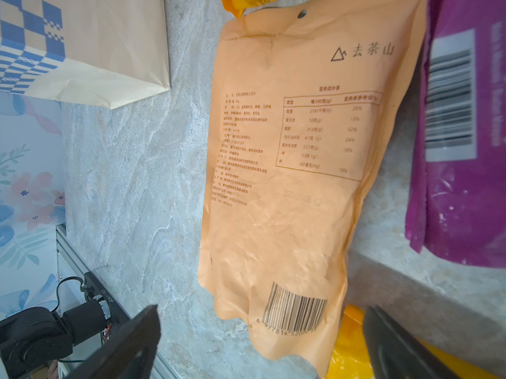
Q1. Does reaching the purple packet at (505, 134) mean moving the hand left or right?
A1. right

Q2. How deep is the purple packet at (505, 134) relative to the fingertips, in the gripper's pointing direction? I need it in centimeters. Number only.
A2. 2.0

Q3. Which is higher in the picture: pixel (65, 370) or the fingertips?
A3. the fingertips

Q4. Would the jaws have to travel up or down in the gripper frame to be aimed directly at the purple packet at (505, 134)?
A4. up

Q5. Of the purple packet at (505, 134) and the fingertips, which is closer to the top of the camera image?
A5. the purple packet at (505, 134)

